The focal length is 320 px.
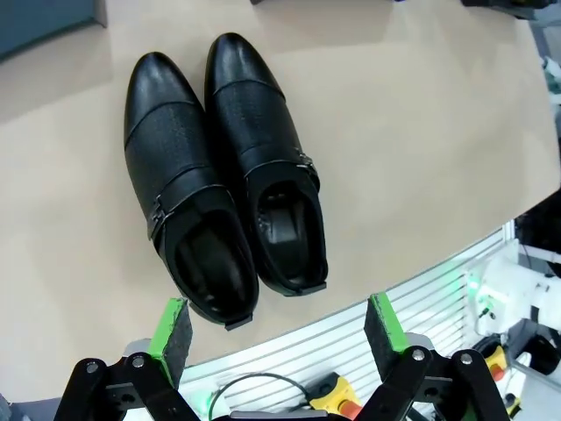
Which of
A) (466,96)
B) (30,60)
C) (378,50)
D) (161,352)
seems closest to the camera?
(161,352)

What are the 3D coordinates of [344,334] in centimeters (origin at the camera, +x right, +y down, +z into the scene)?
(12.3, 22.6, 56.8)

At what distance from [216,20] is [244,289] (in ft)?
0.954

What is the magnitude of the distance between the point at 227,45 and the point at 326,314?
1.088ft

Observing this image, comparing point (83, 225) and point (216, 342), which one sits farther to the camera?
point (216, 342)

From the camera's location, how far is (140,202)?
0.278m

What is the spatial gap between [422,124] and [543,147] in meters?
0.417

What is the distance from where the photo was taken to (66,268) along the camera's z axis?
28.9 centimetres

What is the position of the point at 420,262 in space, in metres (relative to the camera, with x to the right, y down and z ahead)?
(0.203, 0.068, 0.427)

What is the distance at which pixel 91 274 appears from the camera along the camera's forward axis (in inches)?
11.75

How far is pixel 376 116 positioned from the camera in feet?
1.254

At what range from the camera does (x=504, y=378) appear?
2.322ft

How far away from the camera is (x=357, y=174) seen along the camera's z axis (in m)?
0.381

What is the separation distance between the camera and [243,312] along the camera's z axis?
0.257 metres

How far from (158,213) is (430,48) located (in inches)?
17.51

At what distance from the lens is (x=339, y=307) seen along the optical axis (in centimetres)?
39.2

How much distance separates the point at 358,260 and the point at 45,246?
1.229 feet

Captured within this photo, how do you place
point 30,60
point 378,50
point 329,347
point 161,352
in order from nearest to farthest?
point 161,352 → point 30,60 → point 378,50 → point 329,347

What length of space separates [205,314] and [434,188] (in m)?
0.354

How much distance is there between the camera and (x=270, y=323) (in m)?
0.365

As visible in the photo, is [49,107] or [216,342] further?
[216,342]

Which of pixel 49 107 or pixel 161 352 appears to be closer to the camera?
pixel 161 352

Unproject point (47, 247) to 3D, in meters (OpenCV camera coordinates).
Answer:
(-0.252, 0.035, 0.280)
